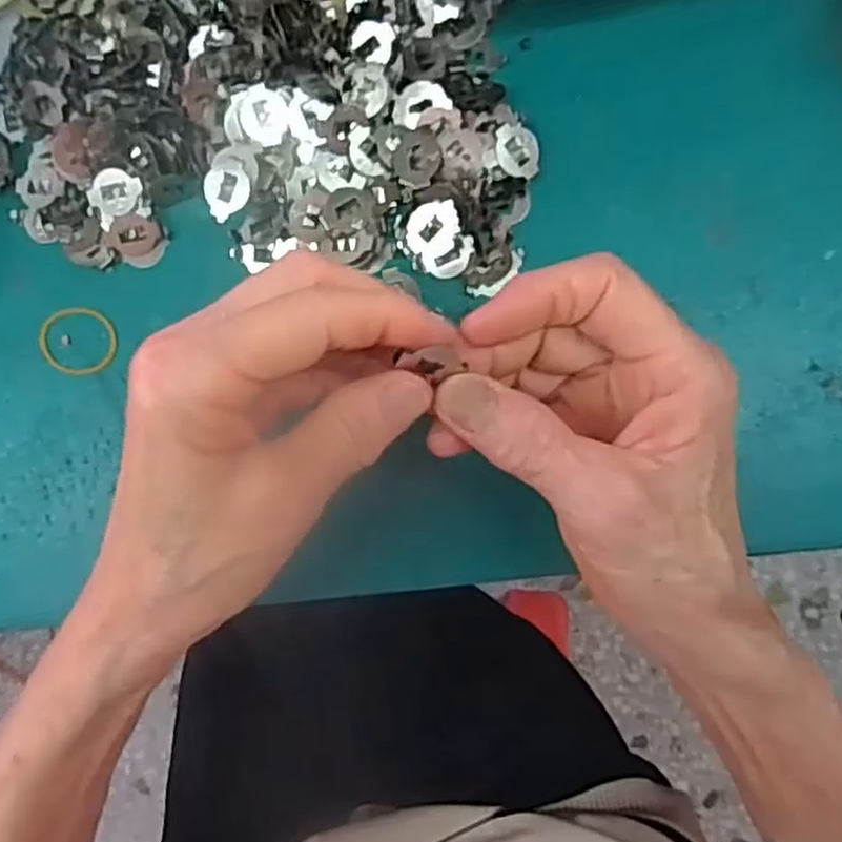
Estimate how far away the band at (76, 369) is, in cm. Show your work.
Edge pixels: (37, 343), (119, 343)
Real size ≈ 3.2 cm
Apparent size = 119 − 37 = 82 px
Focal length ≈ 780 px
Distance = focal length × real size ÷ apparent size = 780 × 3.2 ÷ 82 = 30.4 cm
